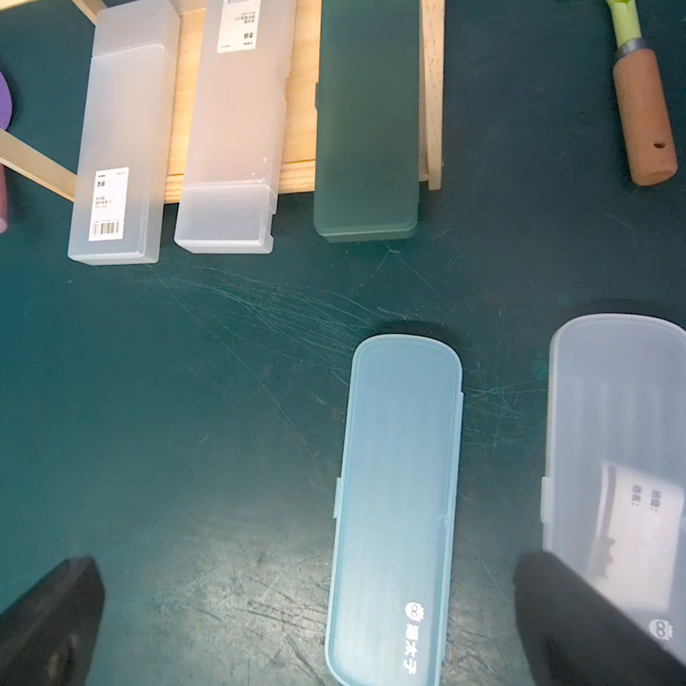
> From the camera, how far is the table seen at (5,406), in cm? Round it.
42
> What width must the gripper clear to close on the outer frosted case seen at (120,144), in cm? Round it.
8
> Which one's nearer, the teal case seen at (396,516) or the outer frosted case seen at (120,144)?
teal case
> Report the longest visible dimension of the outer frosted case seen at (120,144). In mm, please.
215
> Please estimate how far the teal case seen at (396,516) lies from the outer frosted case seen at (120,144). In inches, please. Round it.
13
